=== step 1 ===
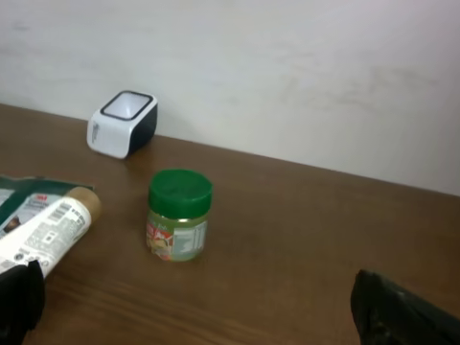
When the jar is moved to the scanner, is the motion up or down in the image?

Up.

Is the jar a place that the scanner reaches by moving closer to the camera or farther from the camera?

Closer.

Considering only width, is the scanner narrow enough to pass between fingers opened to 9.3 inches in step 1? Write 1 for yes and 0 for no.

1

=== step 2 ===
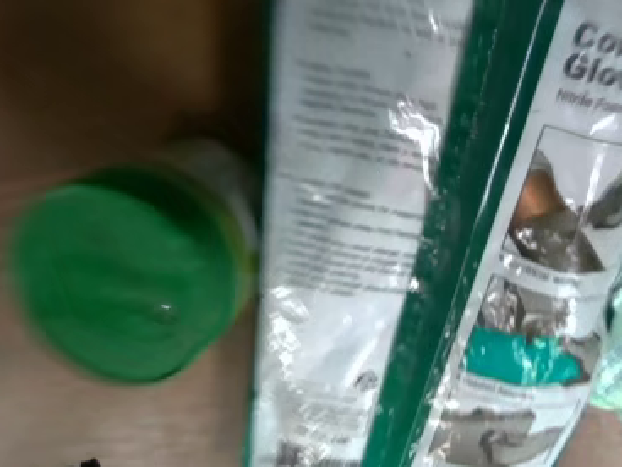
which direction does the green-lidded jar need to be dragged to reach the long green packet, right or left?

Right.

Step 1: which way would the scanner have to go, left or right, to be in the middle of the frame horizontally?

Right.

